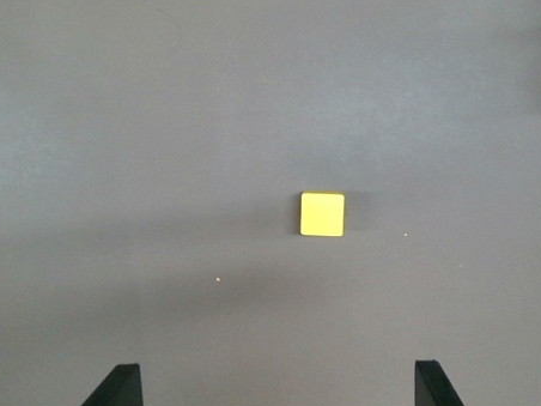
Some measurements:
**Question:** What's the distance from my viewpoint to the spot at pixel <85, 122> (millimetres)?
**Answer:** 596 mm.

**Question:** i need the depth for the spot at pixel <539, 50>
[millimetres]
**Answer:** 530 mm.

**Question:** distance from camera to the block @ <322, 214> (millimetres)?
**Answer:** 537 mm.

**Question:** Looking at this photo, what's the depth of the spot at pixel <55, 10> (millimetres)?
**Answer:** 585 mm.

